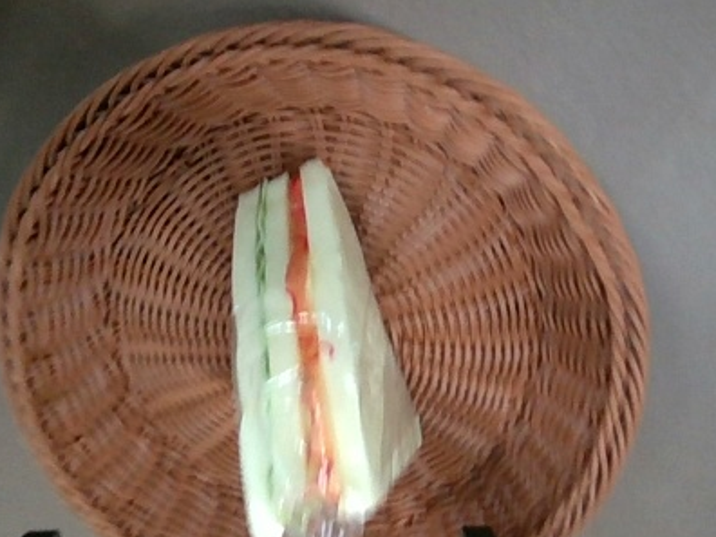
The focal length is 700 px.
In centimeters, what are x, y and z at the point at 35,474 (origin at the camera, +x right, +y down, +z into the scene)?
(-19.1, 12.2, 41.4)

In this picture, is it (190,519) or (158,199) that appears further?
(190,519)

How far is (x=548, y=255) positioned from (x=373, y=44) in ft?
0.400

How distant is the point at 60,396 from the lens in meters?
0.347

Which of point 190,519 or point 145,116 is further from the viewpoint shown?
point 190,519

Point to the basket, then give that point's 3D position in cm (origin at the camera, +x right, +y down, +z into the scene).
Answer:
(536, 273), at (8.4, 0.3, 33.1)

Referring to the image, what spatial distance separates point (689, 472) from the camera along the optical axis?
1.214 ft

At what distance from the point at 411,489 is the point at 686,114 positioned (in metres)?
0.230

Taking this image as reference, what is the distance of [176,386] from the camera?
1.209 feet

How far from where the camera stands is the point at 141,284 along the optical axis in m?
0.352

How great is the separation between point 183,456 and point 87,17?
9.06 inches

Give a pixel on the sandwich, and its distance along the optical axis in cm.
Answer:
(311, 362), 26.6 cm

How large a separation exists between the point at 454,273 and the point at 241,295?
10.2 cm

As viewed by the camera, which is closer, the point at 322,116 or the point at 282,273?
the point at 282,273

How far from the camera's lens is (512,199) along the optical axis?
0.312 metres

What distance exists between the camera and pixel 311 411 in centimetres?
25.9

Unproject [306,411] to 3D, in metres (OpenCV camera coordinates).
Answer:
(-0.019, 0.053, 0.259)

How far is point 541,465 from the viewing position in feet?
1.104

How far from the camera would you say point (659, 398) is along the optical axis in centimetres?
35.8
